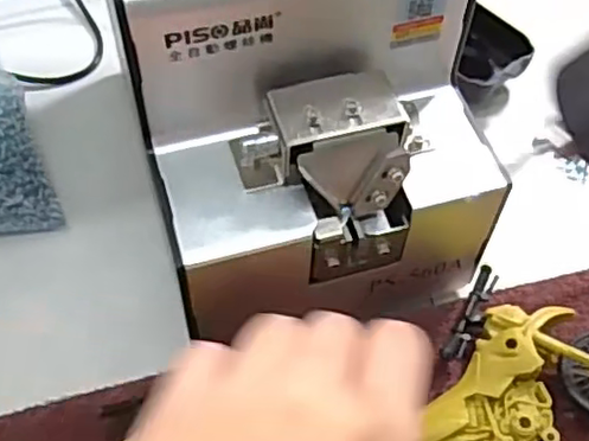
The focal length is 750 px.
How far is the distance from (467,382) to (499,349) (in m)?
0.02

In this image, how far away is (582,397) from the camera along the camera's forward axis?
0.29 m

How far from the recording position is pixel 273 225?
0.859ft

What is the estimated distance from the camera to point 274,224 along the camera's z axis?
262 millimetres

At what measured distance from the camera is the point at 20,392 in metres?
0.32

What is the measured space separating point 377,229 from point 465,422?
0.08 meters

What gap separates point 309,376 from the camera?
20.7 centimetres

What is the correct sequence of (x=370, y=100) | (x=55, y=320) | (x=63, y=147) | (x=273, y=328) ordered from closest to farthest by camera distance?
(x=273, y=328) < (x=370, y=100) < (x=55, y=320) < (x=63, y=147)

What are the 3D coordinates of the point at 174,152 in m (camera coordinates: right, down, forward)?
(-0.044, -0.025, 0.276)

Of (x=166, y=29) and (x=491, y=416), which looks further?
(x=491, y=416)

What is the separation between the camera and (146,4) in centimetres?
23.0

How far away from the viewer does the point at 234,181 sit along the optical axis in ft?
0.89

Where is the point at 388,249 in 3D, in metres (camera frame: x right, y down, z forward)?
(0.035, 0.011, 0.275)

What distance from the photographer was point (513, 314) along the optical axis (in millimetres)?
302

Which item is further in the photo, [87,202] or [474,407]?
[87,202]

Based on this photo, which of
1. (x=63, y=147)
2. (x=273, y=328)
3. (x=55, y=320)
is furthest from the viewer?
(x=63, y=147)

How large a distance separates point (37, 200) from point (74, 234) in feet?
0.07

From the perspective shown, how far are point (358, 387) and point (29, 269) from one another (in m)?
0.20

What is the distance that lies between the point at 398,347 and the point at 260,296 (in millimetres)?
82

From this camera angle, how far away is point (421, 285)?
33.8cm

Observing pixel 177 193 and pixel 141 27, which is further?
pixel 177 193

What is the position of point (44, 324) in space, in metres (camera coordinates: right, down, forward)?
(-0.109, 0.045, 0.333)

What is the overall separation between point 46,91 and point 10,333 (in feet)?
0.42
